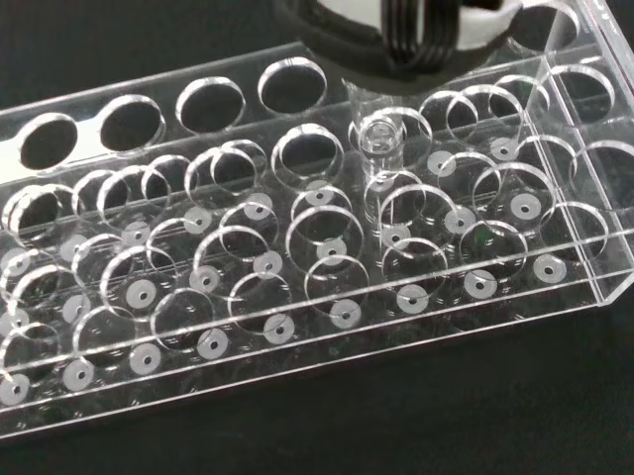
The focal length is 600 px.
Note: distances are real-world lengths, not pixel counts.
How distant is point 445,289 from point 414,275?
0.038ft

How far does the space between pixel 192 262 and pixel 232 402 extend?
0.175 feet

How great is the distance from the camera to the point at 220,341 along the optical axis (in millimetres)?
215

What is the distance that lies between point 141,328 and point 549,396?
0.462ft

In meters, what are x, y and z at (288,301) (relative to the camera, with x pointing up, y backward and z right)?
(-0.023, -0.216, -0.011)

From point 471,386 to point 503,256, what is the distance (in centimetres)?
4.7

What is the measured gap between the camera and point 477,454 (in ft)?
0.63

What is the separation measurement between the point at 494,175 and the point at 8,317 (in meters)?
0.19

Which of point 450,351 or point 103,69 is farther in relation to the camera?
point 103,69

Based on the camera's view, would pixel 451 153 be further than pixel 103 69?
No

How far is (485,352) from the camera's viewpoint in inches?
8.09

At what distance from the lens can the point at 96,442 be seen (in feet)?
0.68

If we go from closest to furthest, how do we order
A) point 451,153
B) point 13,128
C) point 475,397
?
point 13,128 → point 475,397 → point 451,153

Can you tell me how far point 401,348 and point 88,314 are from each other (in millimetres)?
114

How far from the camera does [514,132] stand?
0.748 feet

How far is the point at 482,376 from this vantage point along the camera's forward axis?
0.20 metres

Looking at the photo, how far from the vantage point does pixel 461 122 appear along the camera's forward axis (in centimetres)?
22.9

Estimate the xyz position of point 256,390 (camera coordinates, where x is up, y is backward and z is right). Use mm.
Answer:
(-53, -209, -22)

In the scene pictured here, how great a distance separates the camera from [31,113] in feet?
0.59

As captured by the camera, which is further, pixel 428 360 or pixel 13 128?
pixel 428 360

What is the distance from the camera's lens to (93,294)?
0.23 meters

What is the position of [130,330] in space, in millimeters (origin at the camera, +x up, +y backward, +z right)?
(-33, -218, -68)

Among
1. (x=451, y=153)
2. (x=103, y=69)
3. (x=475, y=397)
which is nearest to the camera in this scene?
(x=475, y=397)
